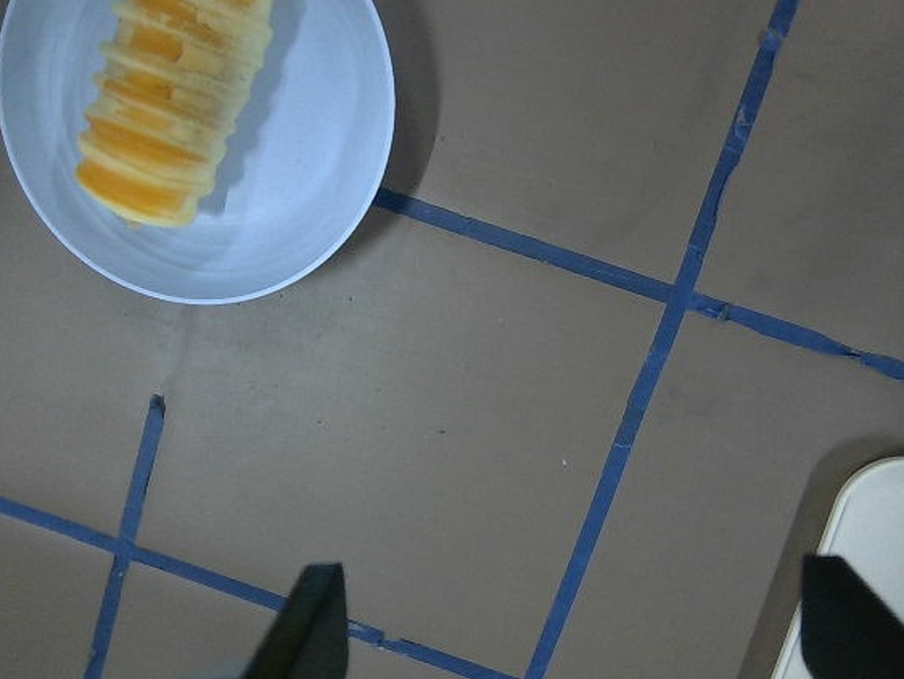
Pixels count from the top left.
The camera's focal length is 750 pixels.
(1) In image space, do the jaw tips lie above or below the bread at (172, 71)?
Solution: below
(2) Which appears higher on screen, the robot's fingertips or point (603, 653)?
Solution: the robot's fingertips
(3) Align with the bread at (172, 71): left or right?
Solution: left
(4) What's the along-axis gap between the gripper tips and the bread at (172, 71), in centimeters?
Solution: 19.0 centimeters
